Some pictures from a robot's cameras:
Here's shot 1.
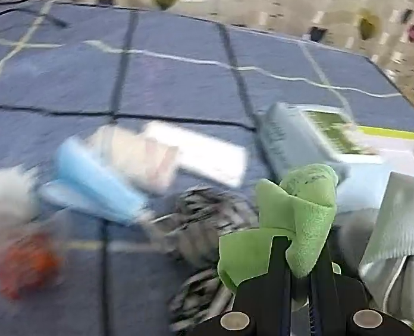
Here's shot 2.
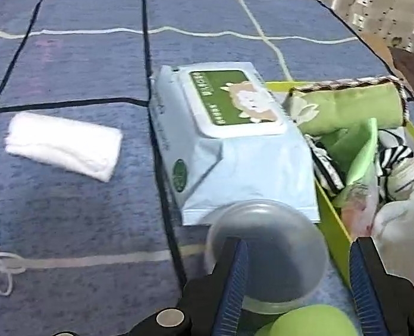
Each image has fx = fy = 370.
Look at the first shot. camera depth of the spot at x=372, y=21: 29.3 inches
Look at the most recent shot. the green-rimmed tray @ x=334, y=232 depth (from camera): 10.0 inches
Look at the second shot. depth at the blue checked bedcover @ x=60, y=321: 8.2 inches
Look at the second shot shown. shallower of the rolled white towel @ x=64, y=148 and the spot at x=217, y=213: the spot at x=217, y=213
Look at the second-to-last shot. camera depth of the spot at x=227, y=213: 11.2 inches
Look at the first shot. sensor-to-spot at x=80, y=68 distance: 17.1 inches
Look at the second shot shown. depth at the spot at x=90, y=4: 19.1 inches
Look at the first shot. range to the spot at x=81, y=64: 17.5 inches
